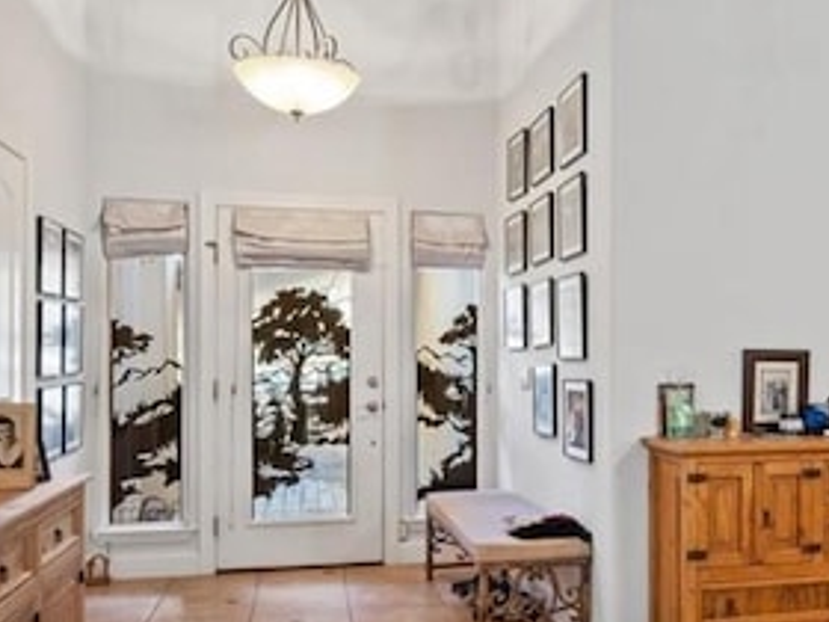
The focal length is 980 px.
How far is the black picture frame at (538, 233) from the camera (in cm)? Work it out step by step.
Endpoints: (540, 195), (540, 265)
Real size ≈ 35.4 cm
Apparent size = 265 - 195 = 70 px
Distance = focal length · real size / apparent size = 980 · 35.4 / 70 = 495.6 cm
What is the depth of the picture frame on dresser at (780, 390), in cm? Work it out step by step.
Endpoints: (774, 349), (774, 431)
Real size ≈ 34.0 cm
Apparent size = 431 - 349 = 82 px
Distance = focal length · real size / apparent size = 980 · 34.0 / 82 = 406.3 cm
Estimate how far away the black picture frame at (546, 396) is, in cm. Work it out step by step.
Endpoints: (545, 364), (544, 438)
Real size ≈ 37.1 cm
Apparent size = √((545 - 544)² + (438 - 364)²) = 74 px
Distance = focal length · real size / apparent size = 980 · 37.1 / 74 = 491.3 cm
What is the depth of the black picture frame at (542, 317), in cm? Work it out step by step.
Endpoints: (540, 280), (540, 348)
Real size ≈ 35.0 cm
Apparent size = 348 - 280 = 68 px
Distance = focal length · real size / apparent size = 980 · 35.0 / 68 = 504.4 cm
